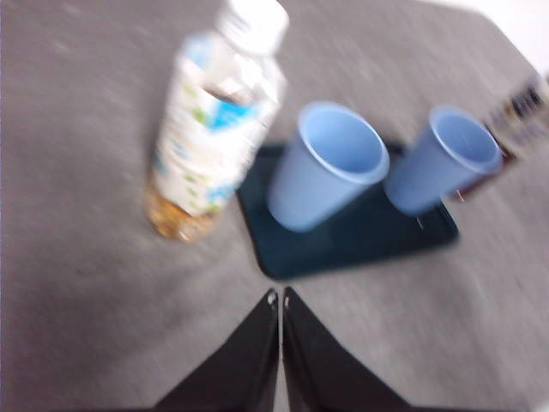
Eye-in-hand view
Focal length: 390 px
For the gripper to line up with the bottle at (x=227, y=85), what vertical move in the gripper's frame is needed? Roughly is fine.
up by 0.06 m
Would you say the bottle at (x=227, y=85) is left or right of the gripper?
left
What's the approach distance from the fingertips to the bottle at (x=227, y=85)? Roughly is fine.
approximately 0.12 m
